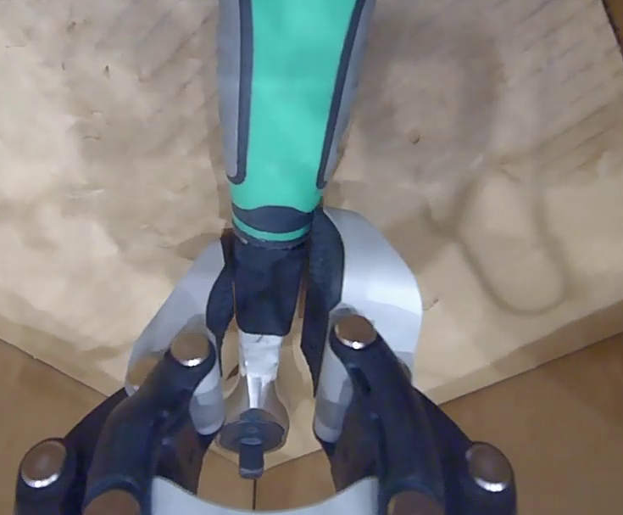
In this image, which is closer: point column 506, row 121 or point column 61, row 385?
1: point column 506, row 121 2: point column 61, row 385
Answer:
1: point column 506, row 121
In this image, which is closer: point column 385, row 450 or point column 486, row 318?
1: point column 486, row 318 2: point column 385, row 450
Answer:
2: point column 385, row 450
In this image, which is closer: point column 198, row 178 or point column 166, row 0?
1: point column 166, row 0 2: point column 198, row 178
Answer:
1: point column 166, row 0
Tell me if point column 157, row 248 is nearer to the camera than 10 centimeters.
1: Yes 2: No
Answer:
2: No
